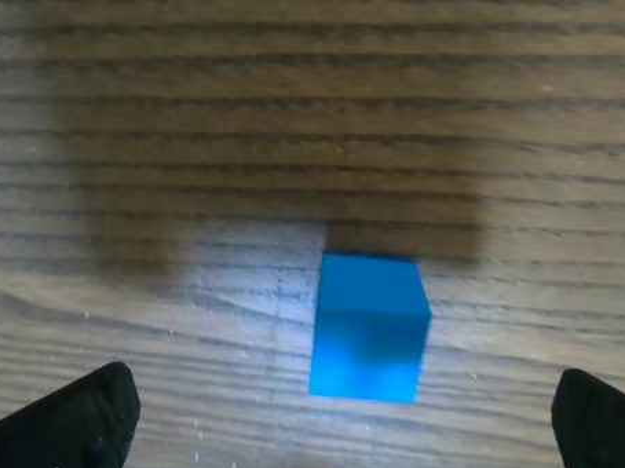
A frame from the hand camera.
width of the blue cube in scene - 26 millimetres
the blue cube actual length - 36 millimetres
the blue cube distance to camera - 100 millimetres
